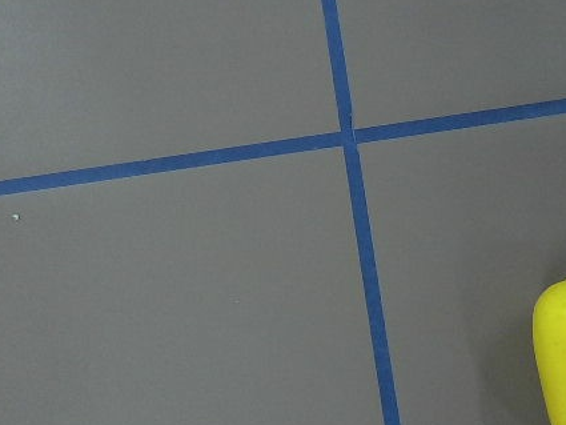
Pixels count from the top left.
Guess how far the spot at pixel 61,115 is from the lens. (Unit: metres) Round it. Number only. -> 0.42
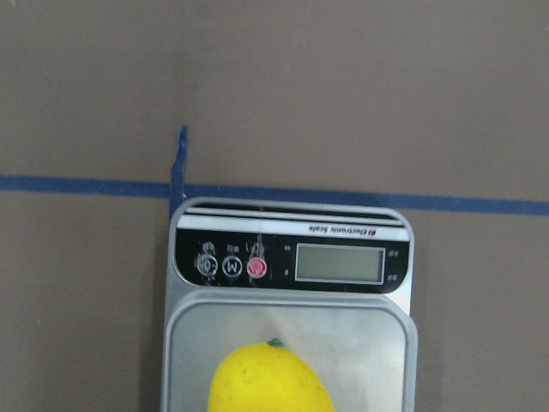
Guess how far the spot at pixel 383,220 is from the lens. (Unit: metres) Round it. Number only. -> 0.23
